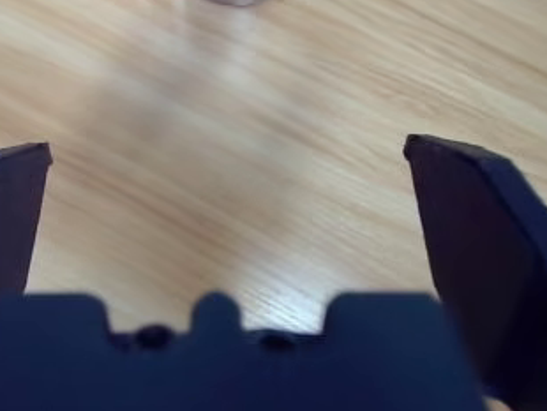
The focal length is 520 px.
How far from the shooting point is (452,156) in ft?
0.356

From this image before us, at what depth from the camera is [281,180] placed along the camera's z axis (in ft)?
0.818

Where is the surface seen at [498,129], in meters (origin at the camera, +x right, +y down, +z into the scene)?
(0.106, -0.037, 0.261)

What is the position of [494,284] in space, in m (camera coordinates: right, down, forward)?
(0.036, 0.013, 0.092)

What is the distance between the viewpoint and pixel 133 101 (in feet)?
0.798

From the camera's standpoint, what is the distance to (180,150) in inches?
9.64

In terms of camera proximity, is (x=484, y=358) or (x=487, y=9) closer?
(x=484, y=358)

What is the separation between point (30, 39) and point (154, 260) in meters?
0.123

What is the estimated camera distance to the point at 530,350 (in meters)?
0.087

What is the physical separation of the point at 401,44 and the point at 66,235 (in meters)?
0.184

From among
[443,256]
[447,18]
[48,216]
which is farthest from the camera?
[447,18]

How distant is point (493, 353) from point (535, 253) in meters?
0.019

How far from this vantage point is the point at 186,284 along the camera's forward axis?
0.243 metres

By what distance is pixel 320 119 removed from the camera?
0.253m

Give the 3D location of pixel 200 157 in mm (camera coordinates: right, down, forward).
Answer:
(-35, -23, 246)

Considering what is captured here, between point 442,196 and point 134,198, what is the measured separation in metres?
0.162

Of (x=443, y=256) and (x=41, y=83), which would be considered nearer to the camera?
(x=443, y=256)

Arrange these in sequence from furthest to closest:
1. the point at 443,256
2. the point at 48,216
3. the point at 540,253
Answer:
the point at 48,216
the point at 443,256
the point at 540,253

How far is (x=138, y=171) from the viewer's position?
242 mm

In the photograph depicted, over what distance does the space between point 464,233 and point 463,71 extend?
0.593 feet

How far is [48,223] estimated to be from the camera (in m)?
0.237

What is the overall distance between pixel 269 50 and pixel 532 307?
0.640ft

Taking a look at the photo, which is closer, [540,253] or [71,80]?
[540,253]
